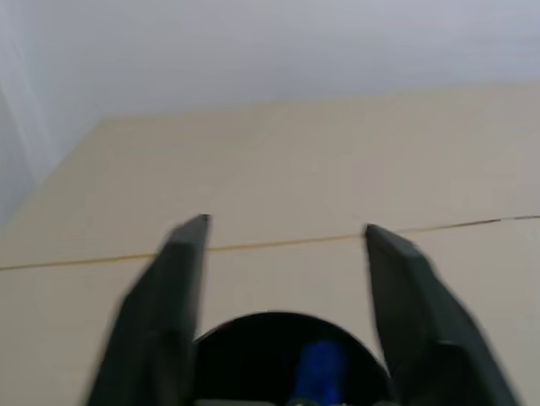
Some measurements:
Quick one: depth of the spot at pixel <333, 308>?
33.2 cm
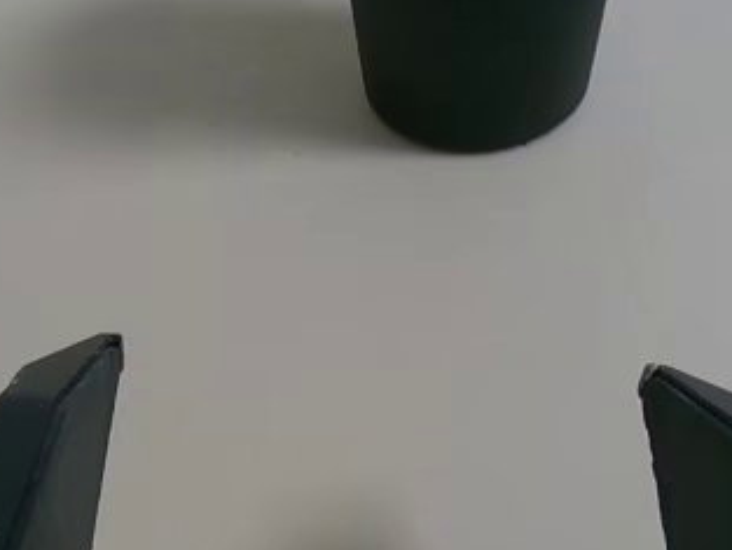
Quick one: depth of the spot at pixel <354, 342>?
21.5 cm
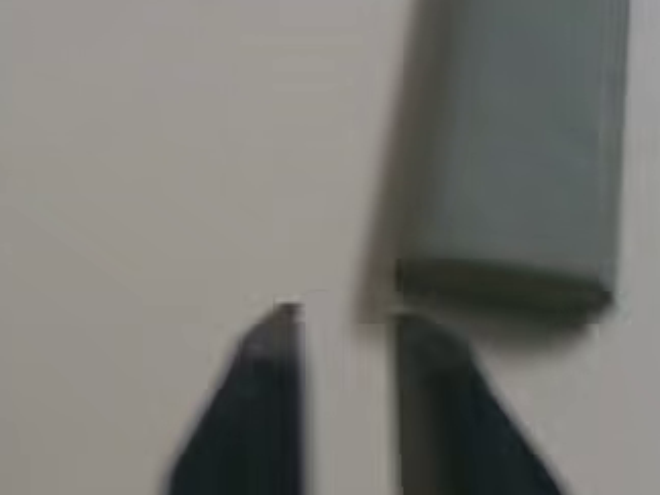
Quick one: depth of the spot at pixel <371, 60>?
29.0 cm
